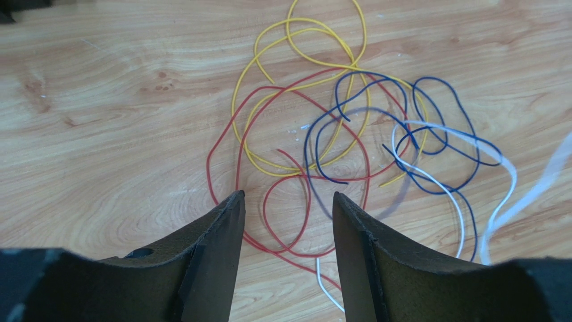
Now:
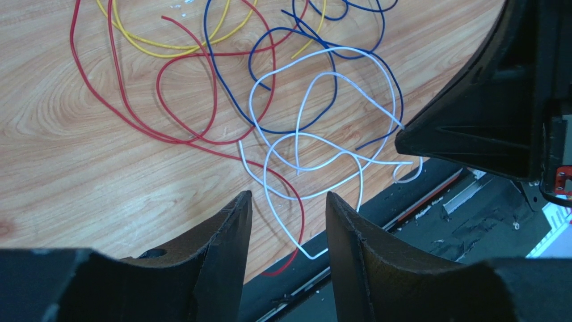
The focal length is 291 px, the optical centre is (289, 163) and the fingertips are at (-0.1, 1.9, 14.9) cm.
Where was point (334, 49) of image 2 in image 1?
[422, 184]
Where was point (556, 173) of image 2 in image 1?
out of view
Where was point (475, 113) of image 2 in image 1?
out of view
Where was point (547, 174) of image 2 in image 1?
out of view
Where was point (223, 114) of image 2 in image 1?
[311, 230]
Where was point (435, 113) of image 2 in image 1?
out of view
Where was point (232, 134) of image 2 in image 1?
[314, 249]
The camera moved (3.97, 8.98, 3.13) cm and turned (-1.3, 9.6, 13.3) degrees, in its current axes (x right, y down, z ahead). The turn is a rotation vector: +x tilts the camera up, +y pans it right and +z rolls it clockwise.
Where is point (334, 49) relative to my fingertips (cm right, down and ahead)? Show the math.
Match in image 1: (422, 184)
Lens distortion: small
Without the rotation = (422, 184) rotated by (1.3, -9.6, -13.3) degrees = (368, 153)
Shift in y = 153 - 49 = 104 px
Pixels from centre = 153 - 163 = -10 px
Depth = (focal length * move down - pixels from centre * move ahead) / shift = (291 * 8.98 - (-10) * 3.13) / 104 = (2613.18 - (-31.3)) / 104 = 2644.48 / 104 = 25.4 cm
Right of the camera = (x - centre x) * depth / focal length = (334 - 289) * 25.4 / 291 = 3.9 cm
Down from the camera = (y - centre y) * depth / focal length = (49 - 163) * 25.4 / 291 = -10.0 cm
From the fingertips = (right, down, depth) - fingertips = (3.9, -10.0, 25.4) - (-0.1, 1.9, 14.9) = (4.0, -11.9, 10.5) cm
Would closing now pinch that exact spot? no
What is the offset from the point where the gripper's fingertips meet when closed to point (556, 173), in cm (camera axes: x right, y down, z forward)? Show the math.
Match in image 1: out of view, so can't triangulate
Depth ~ 13.2 cm
Right of the camera ~ 12.3 cm
Down from the camera ~ 0.5 cm
From the fingertips = (right, down, depth) - fingertips = (12.3, 0.5, 13.2) - (-0.1, 1.9, 14.9) = (12.4, -1.4, -1.7) cm
Would closing now pinch that exact spot? no
